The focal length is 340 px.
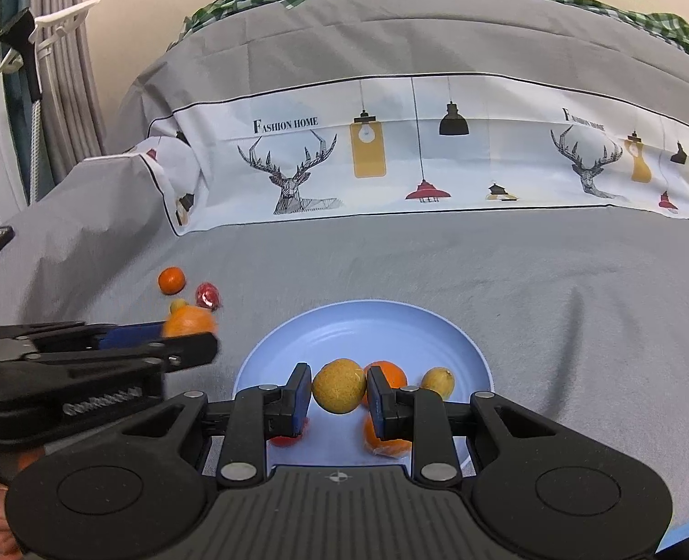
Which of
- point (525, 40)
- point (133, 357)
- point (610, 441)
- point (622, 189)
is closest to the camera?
point (133, 357)

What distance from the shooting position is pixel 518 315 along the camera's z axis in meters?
0.321

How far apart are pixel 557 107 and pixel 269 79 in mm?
575

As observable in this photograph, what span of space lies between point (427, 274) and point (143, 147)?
59.2 cm

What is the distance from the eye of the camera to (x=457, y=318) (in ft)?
1.078

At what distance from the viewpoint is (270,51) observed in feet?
1.847

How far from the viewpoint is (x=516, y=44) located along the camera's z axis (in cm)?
48.9

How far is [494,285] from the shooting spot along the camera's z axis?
0.366 meters

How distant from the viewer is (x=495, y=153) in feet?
1.909

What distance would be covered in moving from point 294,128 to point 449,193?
0.322 metres

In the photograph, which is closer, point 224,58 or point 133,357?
point 133,357

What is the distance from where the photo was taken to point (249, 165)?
2.064ft

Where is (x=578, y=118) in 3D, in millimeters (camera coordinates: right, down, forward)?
(472, -331, 512)

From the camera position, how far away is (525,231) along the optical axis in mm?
458

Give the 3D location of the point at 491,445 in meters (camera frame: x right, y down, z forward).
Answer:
(0.034, 0.037, 0.066)

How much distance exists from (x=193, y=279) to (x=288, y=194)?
27.6cm

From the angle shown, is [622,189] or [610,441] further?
[622,189]

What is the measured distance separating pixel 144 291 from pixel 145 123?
19.16 inches

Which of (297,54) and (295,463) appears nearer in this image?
(295,463)

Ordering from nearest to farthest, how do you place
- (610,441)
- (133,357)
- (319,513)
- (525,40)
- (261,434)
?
(319,513)
(261,434)
(133,357)
(610,441)
(525,40)

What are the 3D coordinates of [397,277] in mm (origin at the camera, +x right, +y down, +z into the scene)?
(62, -3, 399)

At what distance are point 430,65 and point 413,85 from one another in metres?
0.056

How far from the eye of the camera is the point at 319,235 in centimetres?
51.0
